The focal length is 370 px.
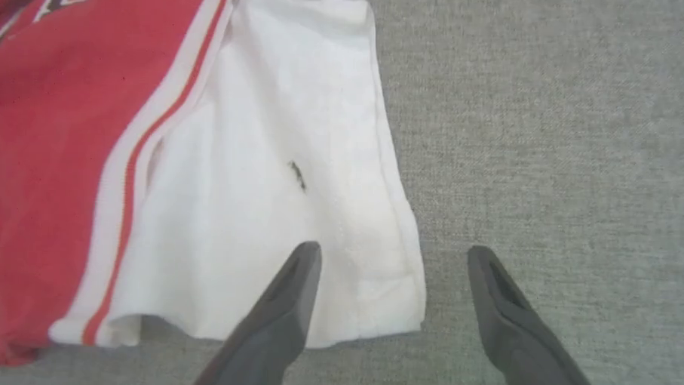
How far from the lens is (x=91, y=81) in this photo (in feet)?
0.447

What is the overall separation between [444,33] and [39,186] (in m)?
0.151

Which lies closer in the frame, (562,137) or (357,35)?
(562,137)

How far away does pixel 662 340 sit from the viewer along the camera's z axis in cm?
9.1

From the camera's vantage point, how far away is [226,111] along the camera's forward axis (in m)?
0.134

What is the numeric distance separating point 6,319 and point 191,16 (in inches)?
4.53

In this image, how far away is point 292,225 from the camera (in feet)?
0.406

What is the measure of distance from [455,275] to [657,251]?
61 mm

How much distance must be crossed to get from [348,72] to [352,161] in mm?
36

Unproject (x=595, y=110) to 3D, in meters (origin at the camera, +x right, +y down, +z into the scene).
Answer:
(0.087, -0.028, 0.120)

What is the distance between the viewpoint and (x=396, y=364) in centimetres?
10.3

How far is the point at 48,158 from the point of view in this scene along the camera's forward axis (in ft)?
0.424

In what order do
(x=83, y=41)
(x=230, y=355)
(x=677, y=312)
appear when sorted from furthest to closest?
(x=83, y=41) → (x=677, y=312) → (x=230, y=355)

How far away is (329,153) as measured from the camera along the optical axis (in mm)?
126

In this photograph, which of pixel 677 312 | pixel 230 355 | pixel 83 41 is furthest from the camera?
pixel 83 41

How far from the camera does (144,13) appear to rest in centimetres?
14.0

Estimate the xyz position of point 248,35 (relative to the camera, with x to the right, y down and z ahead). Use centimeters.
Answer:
(-3.3, -5.6, 14.0)

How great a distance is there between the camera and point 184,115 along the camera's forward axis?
0.131 m

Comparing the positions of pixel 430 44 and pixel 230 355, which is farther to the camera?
pixel 430 44

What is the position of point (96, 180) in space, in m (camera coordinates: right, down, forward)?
(-0.078, -0.003, 0.124)

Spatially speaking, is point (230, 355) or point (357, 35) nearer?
point (230, 355)

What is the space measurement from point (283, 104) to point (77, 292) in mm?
86

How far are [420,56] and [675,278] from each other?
11.2 centimetres
